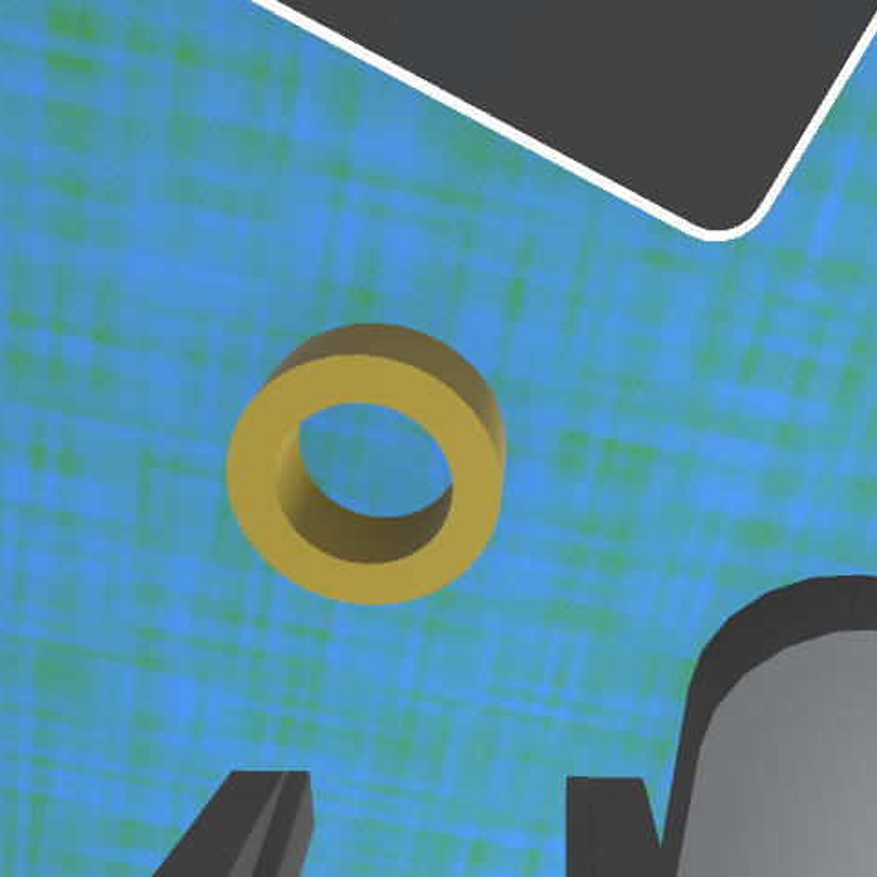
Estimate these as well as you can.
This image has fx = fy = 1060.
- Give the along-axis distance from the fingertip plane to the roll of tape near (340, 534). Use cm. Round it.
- It's 10 cm.
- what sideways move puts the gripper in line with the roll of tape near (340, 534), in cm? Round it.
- Something like 3 cm to the left.
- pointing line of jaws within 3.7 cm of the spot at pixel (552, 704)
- No.
